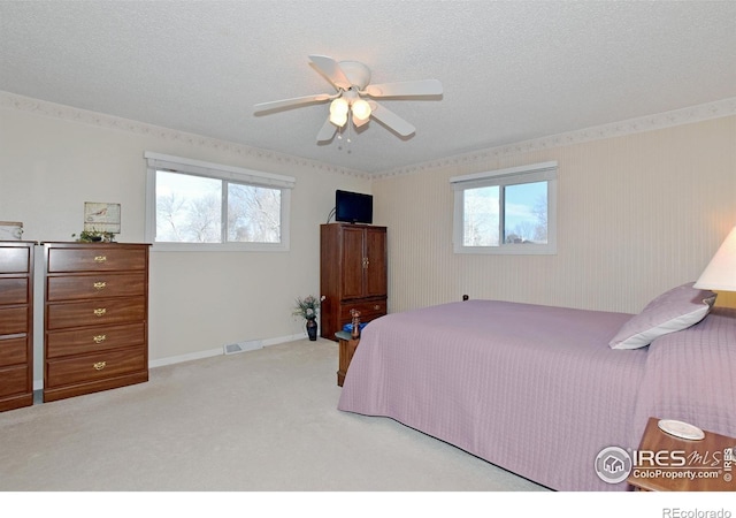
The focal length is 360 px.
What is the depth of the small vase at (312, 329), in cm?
468.8
